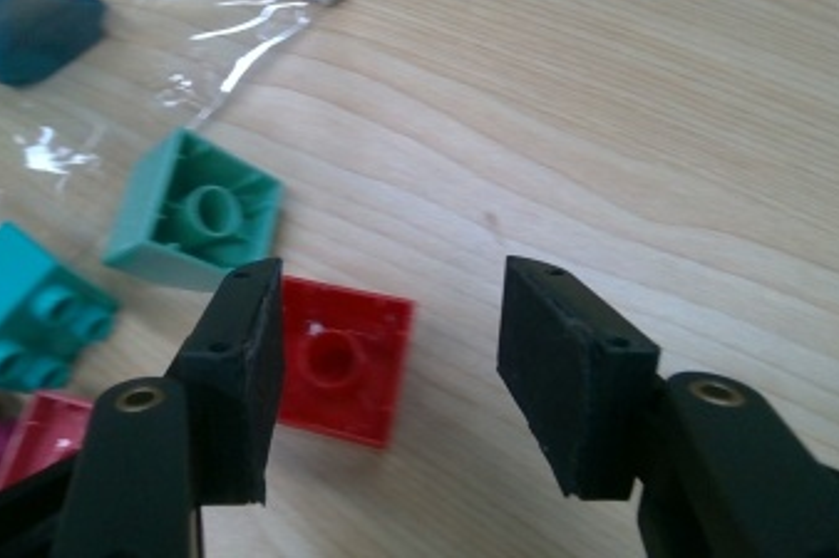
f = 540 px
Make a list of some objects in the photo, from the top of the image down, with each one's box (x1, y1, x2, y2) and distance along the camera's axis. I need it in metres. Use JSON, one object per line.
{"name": "teal toy block", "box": [104, 129, 283, 290], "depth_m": 0.128}
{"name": "red toy block", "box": [278, 278, 415, 449], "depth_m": 0.128}

